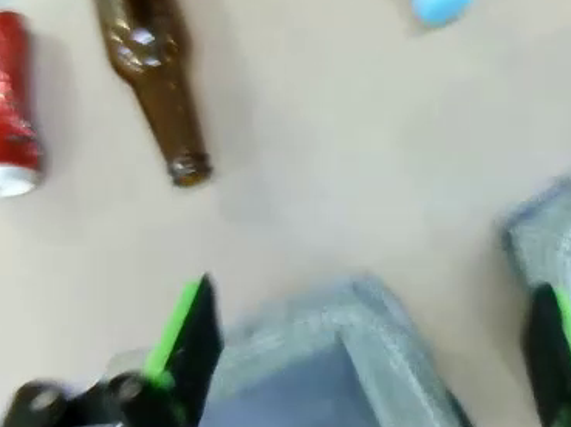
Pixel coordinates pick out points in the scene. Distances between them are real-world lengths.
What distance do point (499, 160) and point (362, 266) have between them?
102 millimetres

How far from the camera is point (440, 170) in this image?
1.050ft

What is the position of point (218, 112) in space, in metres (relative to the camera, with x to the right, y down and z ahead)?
(-0.043, -0.064, 0.352)

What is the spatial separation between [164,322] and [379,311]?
13.7 centimetres

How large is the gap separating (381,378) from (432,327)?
97 mm

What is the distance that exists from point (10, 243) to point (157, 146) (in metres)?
0.14

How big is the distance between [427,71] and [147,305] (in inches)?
9.08

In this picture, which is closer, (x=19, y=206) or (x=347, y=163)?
(x=347, y=163)

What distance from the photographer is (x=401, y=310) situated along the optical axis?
32.1 centimetres

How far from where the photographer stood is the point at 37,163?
1.238ft

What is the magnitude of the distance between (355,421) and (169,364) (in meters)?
0.23

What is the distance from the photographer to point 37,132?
0.38m

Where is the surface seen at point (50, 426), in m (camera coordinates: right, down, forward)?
(-0.042, 0.039, 0.090)

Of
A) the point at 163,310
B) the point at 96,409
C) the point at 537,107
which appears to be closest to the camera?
the point at 96,409

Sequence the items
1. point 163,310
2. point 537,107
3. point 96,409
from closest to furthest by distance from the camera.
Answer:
point 96,409 < point 537,107 < point 163,310

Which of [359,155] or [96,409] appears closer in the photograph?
[96,409]

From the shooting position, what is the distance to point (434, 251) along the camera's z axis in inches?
12.56

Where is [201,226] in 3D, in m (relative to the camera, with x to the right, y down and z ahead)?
(-0.053, 0.009, 0.351)

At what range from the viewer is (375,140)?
0.33m

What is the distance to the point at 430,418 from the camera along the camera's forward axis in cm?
22.0

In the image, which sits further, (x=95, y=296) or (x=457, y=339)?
(x=95, y=296)

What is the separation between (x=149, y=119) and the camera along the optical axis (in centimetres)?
32.9

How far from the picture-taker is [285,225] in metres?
0.34
